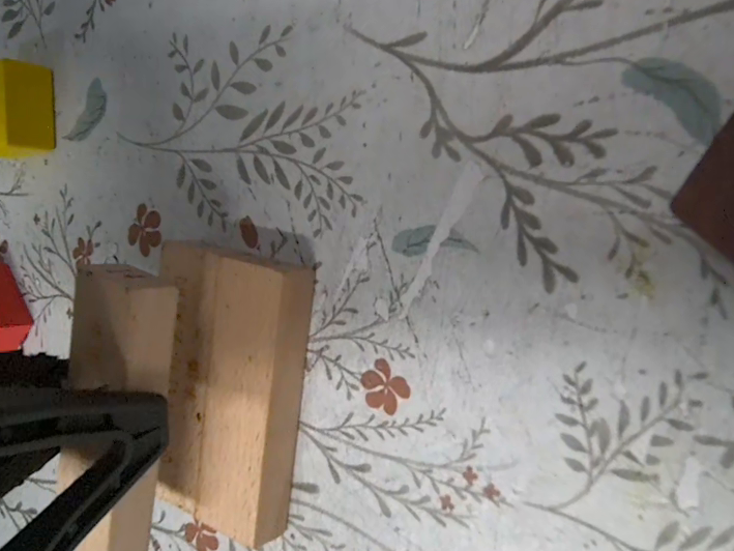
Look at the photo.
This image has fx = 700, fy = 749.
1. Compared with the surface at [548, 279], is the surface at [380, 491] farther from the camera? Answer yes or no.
Yes
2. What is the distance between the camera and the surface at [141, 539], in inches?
Close to 7.5 in.
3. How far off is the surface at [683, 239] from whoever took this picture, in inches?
Roughly 5.6 in.
